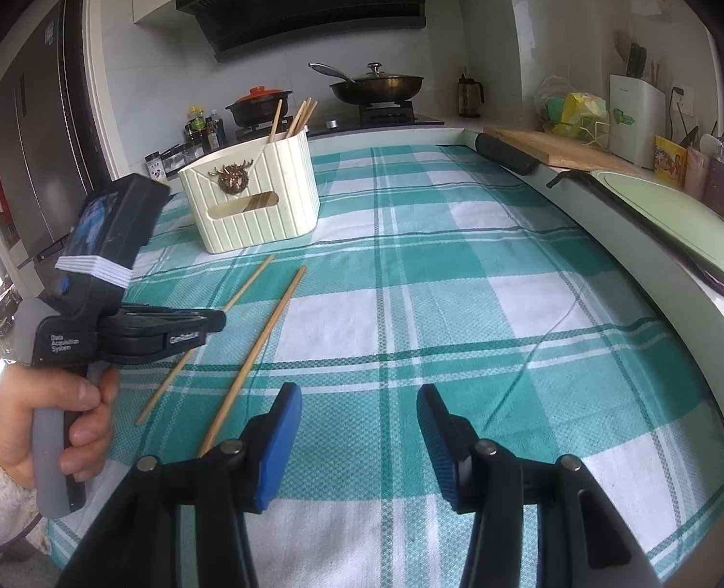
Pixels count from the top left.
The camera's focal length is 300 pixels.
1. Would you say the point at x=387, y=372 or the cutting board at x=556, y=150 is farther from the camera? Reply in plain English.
My answer is the cutting board at x=556, y=150.
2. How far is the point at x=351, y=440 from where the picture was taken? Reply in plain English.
Somewhere near 15.2 cm.
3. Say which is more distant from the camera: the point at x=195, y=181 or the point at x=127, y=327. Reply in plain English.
The point at x=195, y=181 sits farther back.
